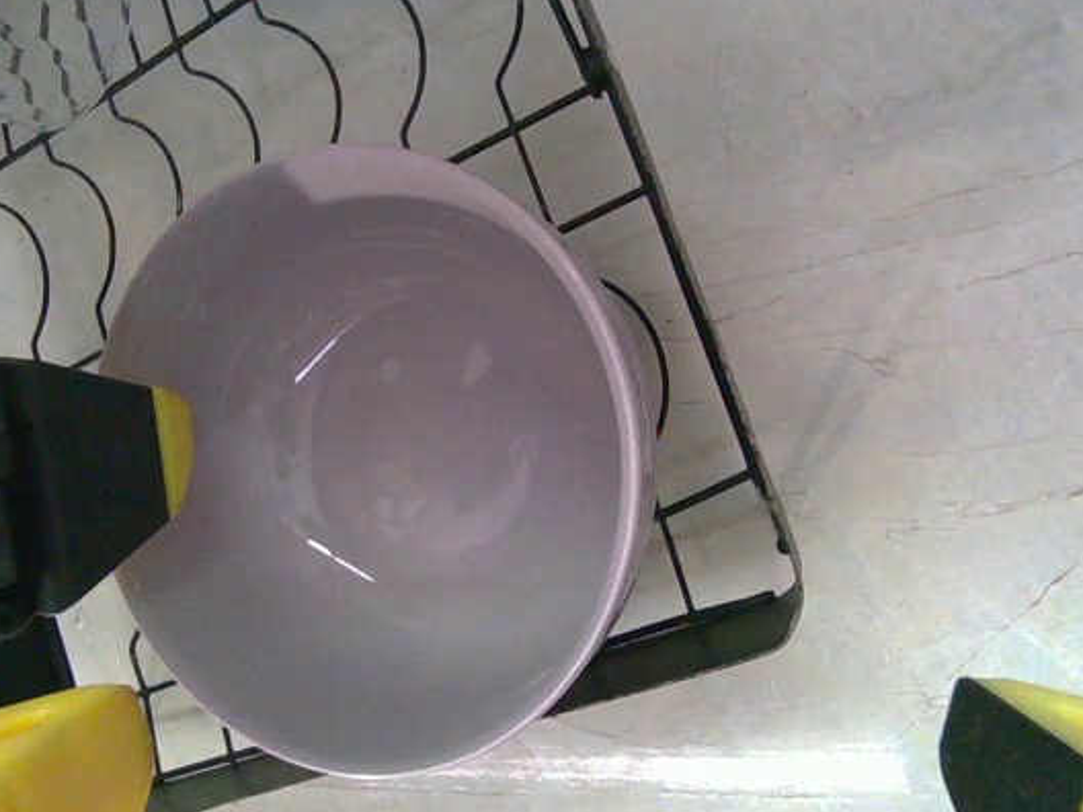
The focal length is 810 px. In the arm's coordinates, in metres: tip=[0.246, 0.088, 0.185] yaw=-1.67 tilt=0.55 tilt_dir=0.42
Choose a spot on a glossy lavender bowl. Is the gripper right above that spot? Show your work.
Glossy lavender bowl: pixel (398, 556)
Where the gripper would land: (703, 536)
Error right in the picture ≈ -0.092 m
Error up in the picture ≈ -0.004 m
Picture right, in the arm's axes = (cos(yaw), sin(yaw)) = (cos(-1.67), sin(-1.67)) = (-0.099, -0.995)
Picture up, in the arm's axes = (-sin(yaw), cos(yaw)) = (0.995, -0.099)
Move = error right · picture right + error up · picture up = -0.092 · (-0.099, -0.995) + (-0.004) · (0.995, -0.099) = (0.005, 0.092) m
New position = tip + move = (0.246, 0.088) + (0.005, 0.092) = (0.251, 0.180) m
Length of the move = √(0.005² + 0.092²) = 0.092 m
Lined up (within 0.02 m)? 0.092 ≥ 0.02, so no
